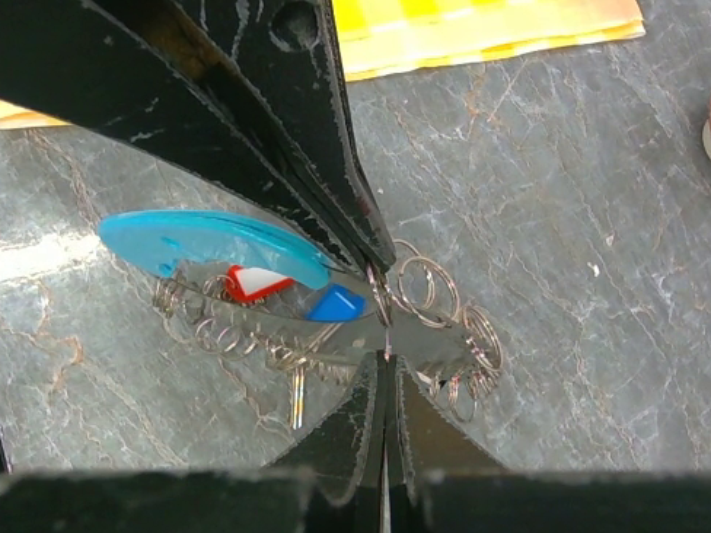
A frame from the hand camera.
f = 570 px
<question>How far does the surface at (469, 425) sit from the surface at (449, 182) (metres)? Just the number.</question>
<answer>0.149</answer>
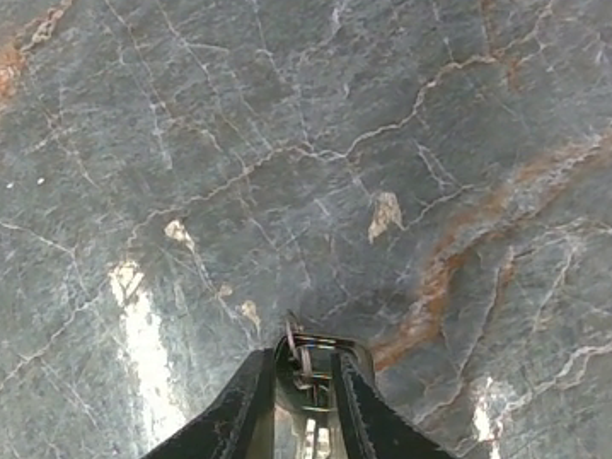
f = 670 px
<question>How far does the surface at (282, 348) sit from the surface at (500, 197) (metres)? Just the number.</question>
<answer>0.060</answer>
